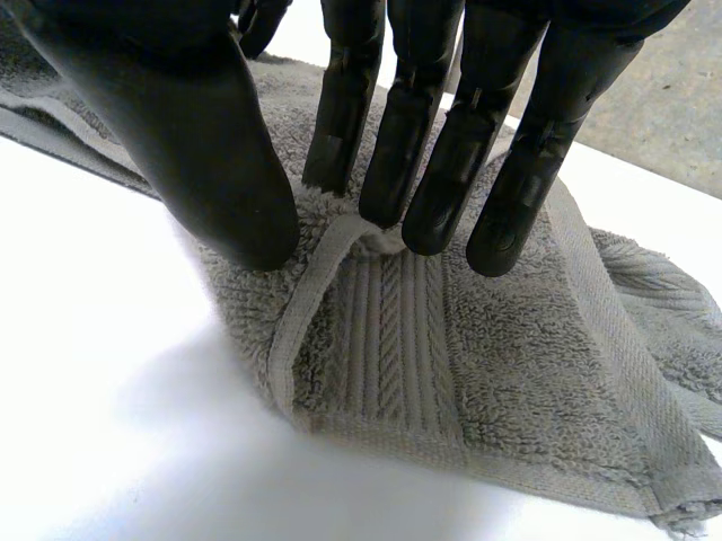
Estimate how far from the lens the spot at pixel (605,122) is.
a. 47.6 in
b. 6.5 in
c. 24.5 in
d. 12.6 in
c
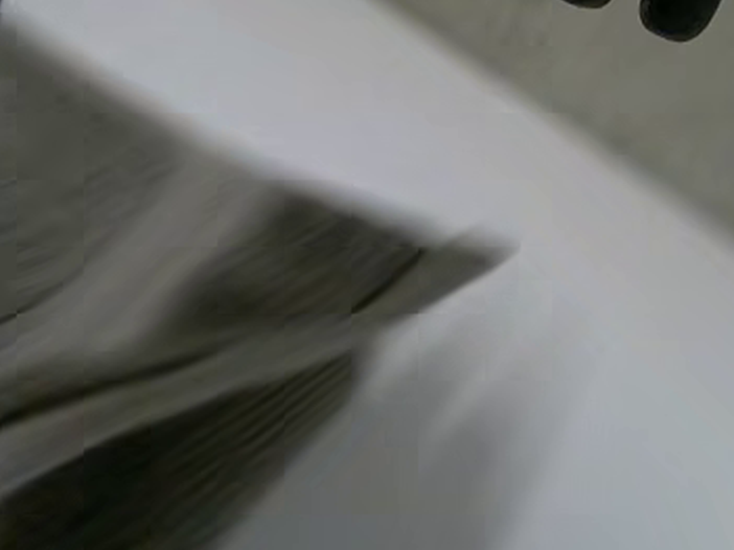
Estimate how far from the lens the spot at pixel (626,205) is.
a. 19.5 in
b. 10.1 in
a
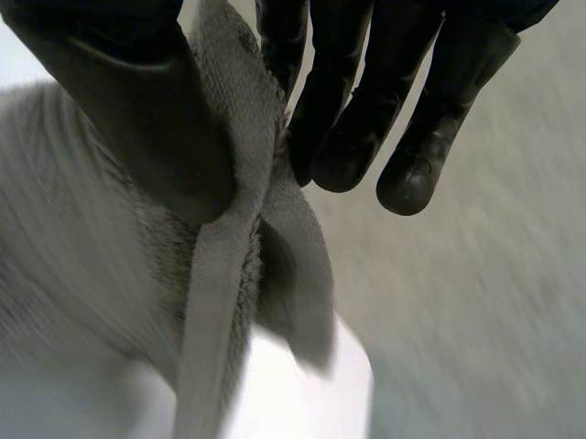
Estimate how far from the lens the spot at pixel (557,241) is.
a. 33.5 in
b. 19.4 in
b
